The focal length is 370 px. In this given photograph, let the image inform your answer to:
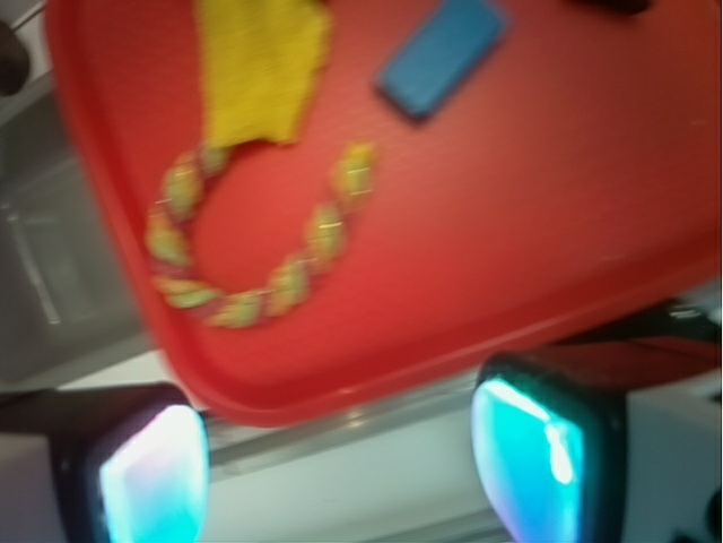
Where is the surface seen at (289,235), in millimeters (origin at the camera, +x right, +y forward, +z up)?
(-28, 197, 22)

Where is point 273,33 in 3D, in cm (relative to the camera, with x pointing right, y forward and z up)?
(-3.5, 18.3, 12.4)

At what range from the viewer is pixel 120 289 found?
21.1 cm

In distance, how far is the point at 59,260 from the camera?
214 millimetres

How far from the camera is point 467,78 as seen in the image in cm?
18.1

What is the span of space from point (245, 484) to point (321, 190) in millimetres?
172

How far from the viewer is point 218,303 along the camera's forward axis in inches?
7.77

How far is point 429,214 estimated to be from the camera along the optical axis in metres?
0.189

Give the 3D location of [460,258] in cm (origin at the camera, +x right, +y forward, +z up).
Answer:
(5.9, 18.9, 0.9)

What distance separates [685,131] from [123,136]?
295mm

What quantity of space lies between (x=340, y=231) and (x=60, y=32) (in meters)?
0.192

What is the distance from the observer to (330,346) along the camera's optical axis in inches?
7.82

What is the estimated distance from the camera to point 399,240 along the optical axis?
19.2 centimetres

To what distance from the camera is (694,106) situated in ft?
0.548

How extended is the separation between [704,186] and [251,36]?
0.245 metres

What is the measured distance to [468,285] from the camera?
0.190 meters

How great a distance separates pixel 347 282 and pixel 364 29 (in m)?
0.128

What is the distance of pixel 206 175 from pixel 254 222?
0.035m
